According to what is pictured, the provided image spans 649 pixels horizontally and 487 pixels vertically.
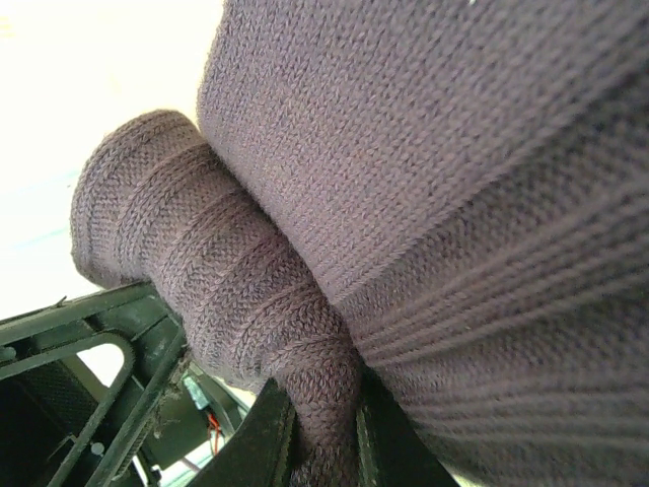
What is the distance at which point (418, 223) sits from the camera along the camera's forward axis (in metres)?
0.06

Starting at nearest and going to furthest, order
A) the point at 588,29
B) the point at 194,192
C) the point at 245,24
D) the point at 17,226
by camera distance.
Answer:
the point at 588,29
the point at 245,24
the point at 194,192
the point at 17,226

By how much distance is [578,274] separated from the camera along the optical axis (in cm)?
4.6

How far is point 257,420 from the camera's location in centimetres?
6.2

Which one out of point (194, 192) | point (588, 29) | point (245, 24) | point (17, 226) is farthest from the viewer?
point (17, 226)

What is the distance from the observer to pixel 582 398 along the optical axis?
0.168ft

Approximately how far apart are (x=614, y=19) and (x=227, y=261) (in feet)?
0.21

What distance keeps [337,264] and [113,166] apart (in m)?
0.05

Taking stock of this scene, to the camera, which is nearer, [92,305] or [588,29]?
[588,29]

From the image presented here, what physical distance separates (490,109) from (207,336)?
0.06 metres

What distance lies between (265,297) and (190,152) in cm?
3.5

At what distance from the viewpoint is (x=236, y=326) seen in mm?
75

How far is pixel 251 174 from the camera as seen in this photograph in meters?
0.08

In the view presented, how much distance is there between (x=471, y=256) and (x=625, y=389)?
0.02 m

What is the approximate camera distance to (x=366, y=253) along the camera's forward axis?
2.50 inches

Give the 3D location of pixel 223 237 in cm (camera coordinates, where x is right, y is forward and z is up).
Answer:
(-1.9, 7.7, 0.1)

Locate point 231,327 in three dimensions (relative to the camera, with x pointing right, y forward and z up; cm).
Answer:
(-1.7, 7.5, -1.6)

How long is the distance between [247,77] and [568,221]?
0.05 m

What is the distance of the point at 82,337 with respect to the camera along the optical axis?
9.8 cm

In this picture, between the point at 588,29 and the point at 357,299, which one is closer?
the point at 588,29

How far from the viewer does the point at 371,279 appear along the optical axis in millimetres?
66

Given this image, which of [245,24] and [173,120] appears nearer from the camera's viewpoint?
[245,24]

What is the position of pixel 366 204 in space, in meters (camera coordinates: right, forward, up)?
(0.007, 0.060, 0.005)
